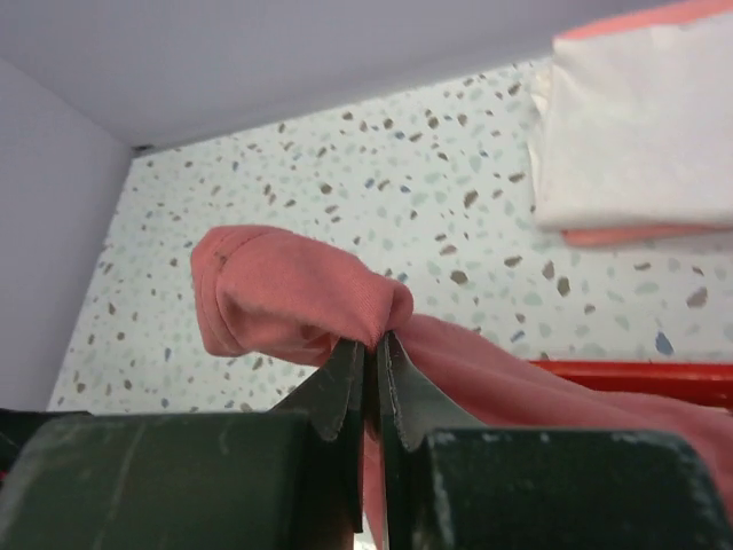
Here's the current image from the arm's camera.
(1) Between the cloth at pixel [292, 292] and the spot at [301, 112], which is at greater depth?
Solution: the spot at [301, 112]
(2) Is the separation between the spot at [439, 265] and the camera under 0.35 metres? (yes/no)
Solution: no
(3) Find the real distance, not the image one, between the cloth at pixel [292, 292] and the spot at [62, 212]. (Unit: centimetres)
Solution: approx. 89.2 centimetres
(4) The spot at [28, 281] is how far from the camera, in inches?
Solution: approx. 30.0 inches
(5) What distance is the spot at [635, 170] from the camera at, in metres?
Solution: approx. 0.414 metres
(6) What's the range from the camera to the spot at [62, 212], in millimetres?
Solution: approx. 819 millimetres
